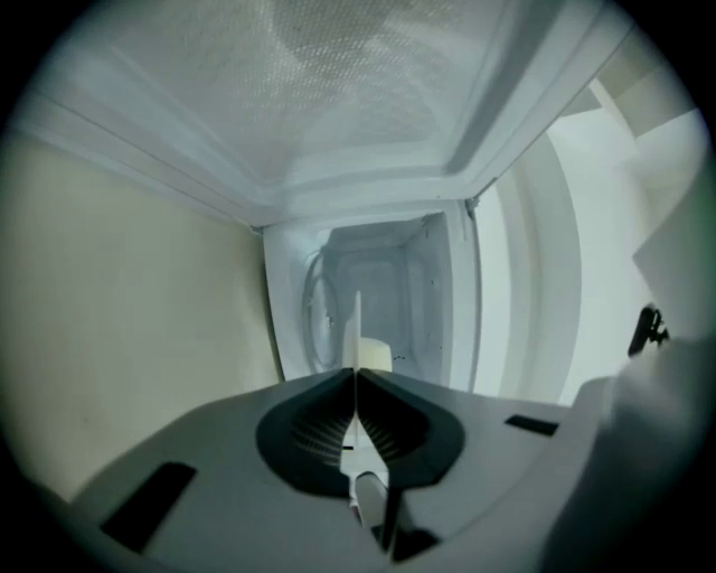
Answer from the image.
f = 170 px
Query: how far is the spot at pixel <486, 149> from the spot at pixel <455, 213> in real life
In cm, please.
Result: Roughly 7.9 cm.
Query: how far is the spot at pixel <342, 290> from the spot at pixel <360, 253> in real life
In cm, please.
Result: Roughly 9.9 cm.
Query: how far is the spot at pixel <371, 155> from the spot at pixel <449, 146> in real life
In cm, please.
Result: Roughly 5.1 cm.
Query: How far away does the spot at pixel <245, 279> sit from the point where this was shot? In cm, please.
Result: Roughly 17.1 cm.
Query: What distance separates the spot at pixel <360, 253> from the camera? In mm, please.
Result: Roughly 401 mm.
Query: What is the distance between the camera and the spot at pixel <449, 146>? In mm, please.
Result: Roughly 82 mm.
